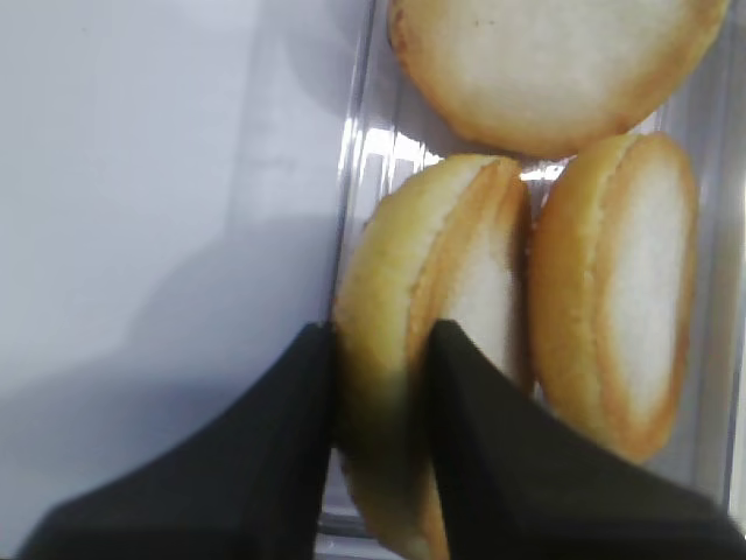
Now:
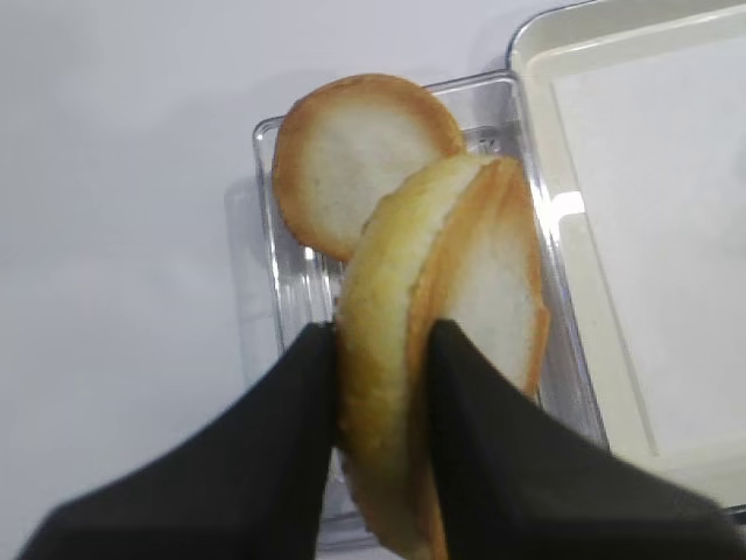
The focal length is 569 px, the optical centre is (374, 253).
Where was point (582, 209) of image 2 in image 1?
out of view
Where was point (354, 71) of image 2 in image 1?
out of view
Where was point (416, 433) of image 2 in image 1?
on the gripper
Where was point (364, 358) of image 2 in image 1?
moved
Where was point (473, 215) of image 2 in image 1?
moved
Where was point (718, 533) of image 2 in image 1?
on the gripper
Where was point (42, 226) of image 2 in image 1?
out of view
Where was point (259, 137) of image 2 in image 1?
out of view
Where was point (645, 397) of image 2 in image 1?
out of view
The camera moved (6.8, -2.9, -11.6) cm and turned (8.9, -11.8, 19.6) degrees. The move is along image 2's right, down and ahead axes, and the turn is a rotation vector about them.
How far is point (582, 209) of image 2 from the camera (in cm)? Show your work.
Match in image 1: out of view, so can't triangulate
Depth by eye ≈ 30.7 cm
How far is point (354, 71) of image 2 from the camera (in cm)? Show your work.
Match in image 1: out of view, so can't triangulate
Depth by eye ≈ 34.1 cm
